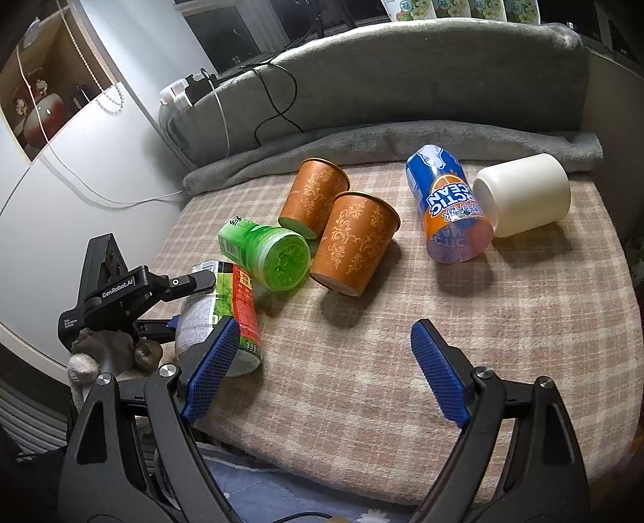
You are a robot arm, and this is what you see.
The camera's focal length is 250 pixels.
In 'the white cup at (522,195) is ___ the camera than the grey blanket roll at (385,142)', which phrase, closer to or farther from, would make the sentence right?
1) closer to
2) farther from
=> 1)
If a vertical line swept across the image from left to right, which would it hit last: the white cup at (522,195) or the green bottle cup at (276,255)?
1) the white cup
2) the green bottle cup
=> 1)
If the grey blanket roll at (385,142) tows the white cup at (522,195) behind it, which way is the pair heading in the image, left or right?
1) left
2) right
=> 1)
Suppose the white cup at (522,195) and the grey blanket roll at (385,142) were aligned directly in front of the lens, one behind the other. Which would be hidden, the grey blanket roll at (385,142) or the white cup at (522,195)?
1) the grey blanket roll
2) the white cup
=> 1)
If a reach ended at the grey blanket roll at (385,142) instead of the green bottle cup at (276,255), which way must the arm go to fix it, left or right?
1) left
2) right
=> 1)
